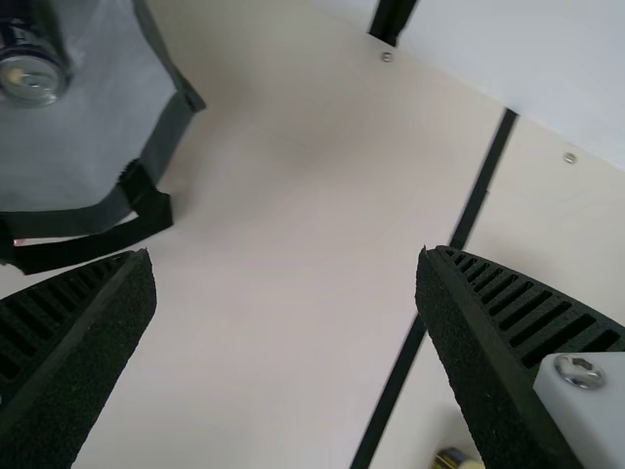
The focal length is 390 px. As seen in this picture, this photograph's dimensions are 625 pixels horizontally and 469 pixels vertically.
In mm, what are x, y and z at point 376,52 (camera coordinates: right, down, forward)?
(77, -222, 466)

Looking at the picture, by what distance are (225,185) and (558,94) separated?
380 mm

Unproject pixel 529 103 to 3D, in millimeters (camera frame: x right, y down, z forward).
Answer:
(257, -155, 450)

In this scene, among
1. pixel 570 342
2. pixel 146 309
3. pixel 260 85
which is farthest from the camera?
pixel 260 85

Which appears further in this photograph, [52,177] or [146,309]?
[52,177]

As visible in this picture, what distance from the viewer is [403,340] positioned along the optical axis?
39.5 centimetres

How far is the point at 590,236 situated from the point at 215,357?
0.443 metres

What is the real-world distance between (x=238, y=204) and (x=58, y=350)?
1.108 ft

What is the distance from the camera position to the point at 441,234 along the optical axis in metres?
0.425

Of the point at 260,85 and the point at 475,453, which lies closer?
the point at 475,453

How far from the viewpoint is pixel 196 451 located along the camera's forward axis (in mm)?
351

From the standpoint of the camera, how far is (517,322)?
0.079 m

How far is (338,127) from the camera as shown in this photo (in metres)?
0.438

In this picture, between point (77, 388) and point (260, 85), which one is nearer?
point (77, 388)

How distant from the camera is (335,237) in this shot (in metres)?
0.410

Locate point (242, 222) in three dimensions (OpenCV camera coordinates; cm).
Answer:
(-7.4, -1.2, 40.2)

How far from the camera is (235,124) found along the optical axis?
424 millimetres

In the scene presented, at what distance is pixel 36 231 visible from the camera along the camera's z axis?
0.273 m

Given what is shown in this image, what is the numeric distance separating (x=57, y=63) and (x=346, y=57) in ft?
0.993

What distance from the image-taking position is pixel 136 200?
30.1cm

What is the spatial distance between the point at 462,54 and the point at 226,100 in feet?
0.898

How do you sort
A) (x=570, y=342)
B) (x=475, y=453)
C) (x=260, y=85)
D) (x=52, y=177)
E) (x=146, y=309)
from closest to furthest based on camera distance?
(x=570, y=342) → (x=146, y=309) → (x=52, y=177) → (x=475, y=453) → (x=260, y=85)

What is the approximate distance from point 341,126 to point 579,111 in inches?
10.59
